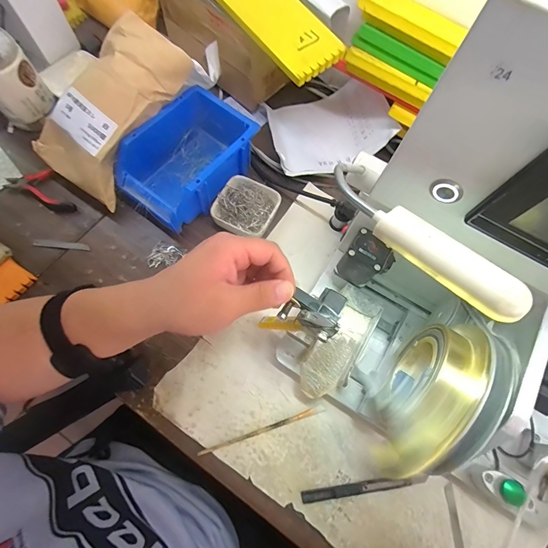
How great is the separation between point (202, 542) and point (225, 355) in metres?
0.203

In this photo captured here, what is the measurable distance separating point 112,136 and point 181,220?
132mm

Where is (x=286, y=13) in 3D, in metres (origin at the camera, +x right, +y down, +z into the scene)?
(0.017, -0.340, 0.414)

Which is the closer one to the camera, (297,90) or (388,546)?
(388,546)

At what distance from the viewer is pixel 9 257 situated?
419 millimetres

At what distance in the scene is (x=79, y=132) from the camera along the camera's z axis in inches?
15.80

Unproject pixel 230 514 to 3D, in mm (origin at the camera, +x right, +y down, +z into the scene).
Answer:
(-55, 305, 403)

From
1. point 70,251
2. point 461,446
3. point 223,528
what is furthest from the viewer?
point 70,251

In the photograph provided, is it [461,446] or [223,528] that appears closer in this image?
[461,446]

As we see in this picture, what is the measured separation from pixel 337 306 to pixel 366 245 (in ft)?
0.276

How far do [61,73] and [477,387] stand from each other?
729 mm

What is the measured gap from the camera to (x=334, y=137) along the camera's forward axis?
51.9 cm

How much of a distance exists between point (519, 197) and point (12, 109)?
2.063ft

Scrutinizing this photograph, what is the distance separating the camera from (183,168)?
0.492m

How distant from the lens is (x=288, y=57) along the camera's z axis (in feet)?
1.301

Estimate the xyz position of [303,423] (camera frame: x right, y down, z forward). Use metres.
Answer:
(0.035, 0.179, 0.381)

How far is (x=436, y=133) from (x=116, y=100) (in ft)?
1.259

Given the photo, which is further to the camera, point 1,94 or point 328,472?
point 1,94

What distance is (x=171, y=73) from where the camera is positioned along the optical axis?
1.364ft

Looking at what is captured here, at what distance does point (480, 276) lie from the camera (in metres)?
0.157

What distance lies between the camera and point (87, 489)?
0.334 m

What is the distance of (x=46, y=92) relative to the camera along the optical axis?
0.491 meters

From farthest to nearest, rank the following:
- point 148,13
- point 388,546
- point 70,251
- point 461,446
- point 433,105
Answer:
1. point 148,13
2. point 70,251
3. point 388,546
4. point 461,446
5. point 433,105
